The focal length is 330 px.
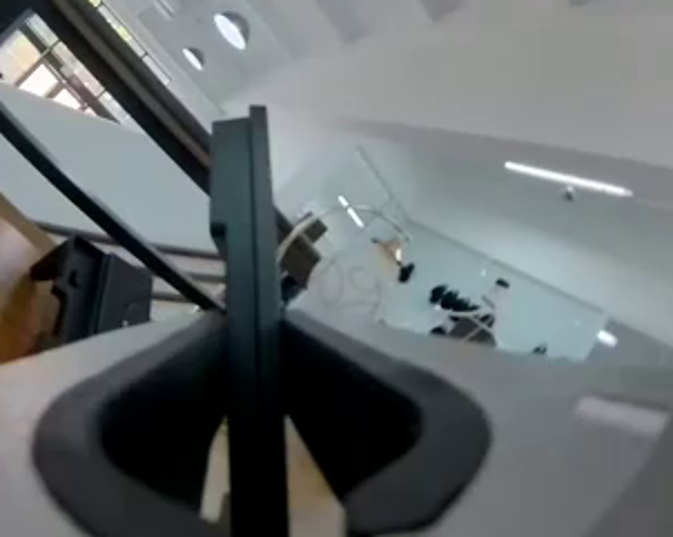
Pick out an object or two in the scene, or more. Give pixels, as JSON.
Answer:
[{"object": "handset", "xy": [246, 317]}]

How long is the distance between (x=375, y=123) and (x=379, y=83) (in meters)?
0.595

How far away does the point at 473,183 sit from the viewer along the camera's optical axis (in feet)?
13.964

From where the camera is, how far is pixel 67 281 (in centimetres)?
29.0

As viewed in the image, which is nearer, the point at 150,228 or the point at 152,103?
the point at 152,103

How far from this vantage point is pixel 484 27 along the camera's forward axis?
8.220 feet

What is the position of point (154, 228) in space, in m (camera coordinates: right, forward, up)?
(-1.159, 1.984, 0.207)

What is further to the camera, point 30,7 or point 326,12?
point 326,12

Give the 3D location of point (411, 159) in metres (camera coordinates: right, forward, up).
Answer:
(1.053, 4.514, 1.418)

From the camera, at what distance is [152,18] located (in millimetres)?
4605

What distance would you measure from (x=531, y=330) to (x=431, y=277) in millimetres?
1297

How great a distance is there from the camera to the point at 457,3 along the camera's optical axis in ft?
9.236

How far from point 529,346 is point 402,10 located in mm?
3742

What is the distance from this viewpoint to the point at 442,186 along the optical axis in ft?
14.933

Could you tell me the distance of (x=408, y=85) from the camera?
9.165 feet

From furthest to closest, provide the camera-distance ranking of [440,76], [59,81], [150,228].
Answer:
[59,81] → [440,76] → [150,228]

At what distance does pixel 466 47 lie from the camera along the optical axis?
2.527m

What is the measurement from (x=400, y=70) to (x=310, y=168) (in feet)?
4.613
